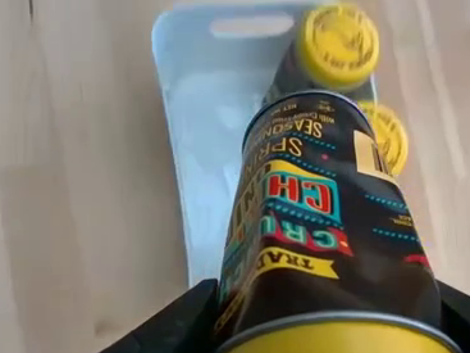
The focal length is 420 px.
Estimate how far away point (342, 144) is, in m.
0.12
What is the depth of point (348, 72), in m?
0.23
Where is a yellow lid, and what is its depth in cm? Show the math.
Location: (336, 40)
Edge pixels: (296, 47), (378, 47)
Span in pixels = 378 − 296 = 82 px
Physical span ≈ 4.7 cm
Depth = focal length × physical span ÷ span in pixels = 420 × 4.7 ÷ 82 = 24.1 cm
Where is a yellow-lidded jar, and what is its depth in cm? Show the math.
Location: (391, 132)
Edge pixels: (375, 103), (404, 165)
Span in pixels = √((404 − 375)² + (165 − 103)²) = 68 px
Physical span ≈ 3.8 cm
Depth = focal length × physical span ÷ span in pixels = 420 × 3.8 ÷ 68 = 23.5 cm
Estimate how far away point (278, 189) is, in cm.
9.1
